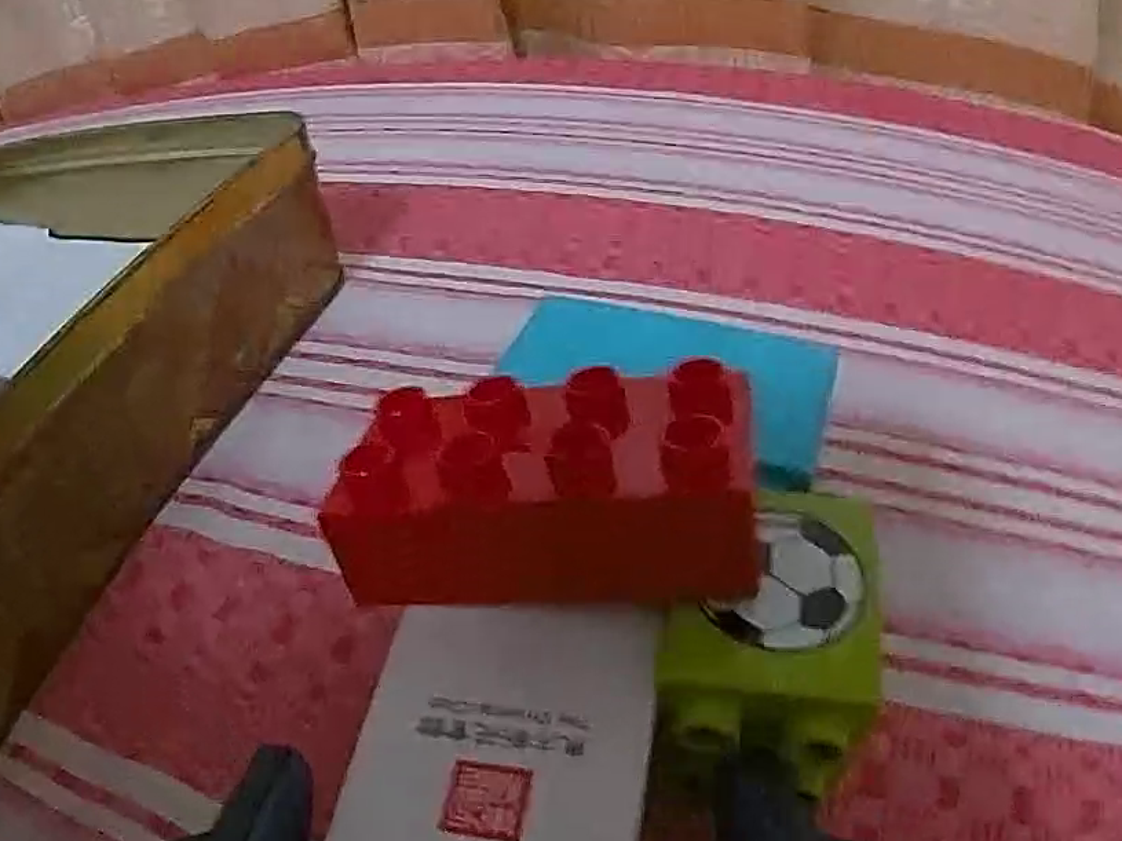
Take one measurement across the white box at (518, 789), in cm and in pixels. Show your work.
Physical size ≈ 4.0 cm
Opposite edges: (350, 762), (641, 809)
Size in pixels = √((641 − 350)² + (809 − 762)²) = 295 px
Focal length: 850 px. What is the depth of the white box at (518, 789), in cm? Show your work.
Depth = focal length × physical size / size in pixels = 850 × 4.0 / 295 = 11.5 cm
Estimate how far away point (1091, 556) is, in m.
0.151
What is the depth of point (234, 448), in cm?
19.8
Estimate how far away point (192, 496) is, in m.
0.188
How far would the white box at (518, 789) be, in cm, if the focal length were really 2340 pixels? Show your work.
Depth = focal length × physical size / size in pixels = 2340 × 4.0 / 295 = 31.7 cm
